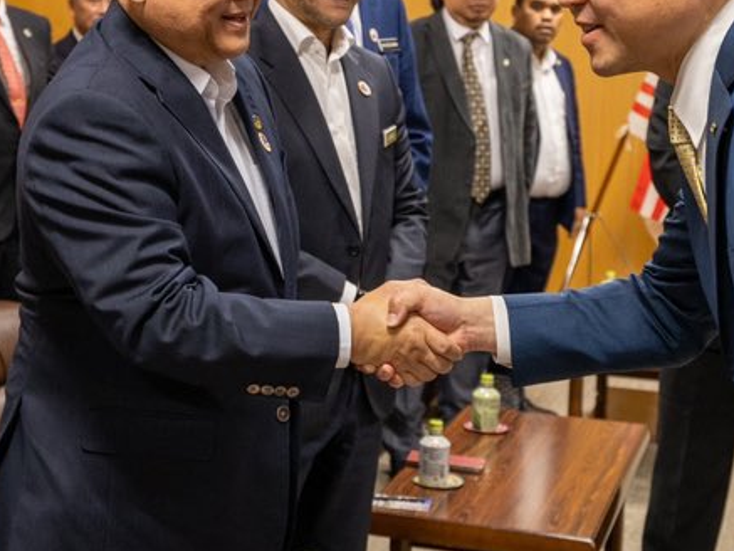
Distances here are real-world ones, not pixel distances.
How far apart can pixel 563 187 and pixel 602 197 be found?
1.86 m

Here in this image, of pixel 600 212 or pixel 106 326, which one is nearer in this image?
pixel 106 326

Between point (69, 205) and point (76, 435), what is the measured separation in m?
0.30

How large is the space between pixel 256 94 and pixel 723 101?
839mm

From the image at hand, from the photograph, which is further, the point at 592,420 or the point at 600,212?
the point at 600,212

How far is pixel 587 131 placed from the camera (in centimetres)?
866

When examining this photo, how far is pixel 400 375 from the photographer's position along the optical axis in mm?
2398

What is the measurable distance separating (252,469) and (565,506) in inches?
62.4

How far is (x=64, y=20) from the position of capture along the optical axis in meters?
9.49

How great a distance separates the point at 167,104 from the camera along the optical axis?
79.0 inches

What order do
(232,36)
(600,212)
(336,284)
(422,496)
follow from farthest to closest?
(600,212)
(422,496)
(336,284)
(232,36)

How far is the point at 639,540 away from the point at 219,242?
10.5 ft

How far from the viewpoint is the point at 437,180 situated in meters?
5.45

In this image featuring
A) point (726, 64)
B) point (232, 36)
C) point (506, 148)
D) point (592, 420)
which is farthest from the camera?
point (506, 148)

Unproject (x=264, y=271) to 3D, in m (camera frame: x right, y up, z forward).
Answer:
(-0.14, 0.01, 2.08)

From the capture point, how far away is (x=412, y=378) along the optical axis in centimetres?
239

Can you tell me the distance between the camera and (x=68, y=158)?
6.30ft

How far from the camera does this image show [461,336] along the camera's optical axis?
2.33 m

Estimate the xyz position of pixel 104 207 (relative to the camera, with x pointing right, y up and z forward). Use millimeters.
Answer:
(-327, 84, 1897)

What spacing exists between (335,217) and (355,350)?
0.68 m

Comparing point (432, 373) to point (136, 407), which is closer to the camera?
point (136, 407)

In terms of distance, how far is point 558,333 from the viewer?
2294 millimetres

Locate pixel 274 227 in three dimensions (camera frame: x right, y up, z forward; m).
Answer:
(-0.13, 0.07, 2.16)
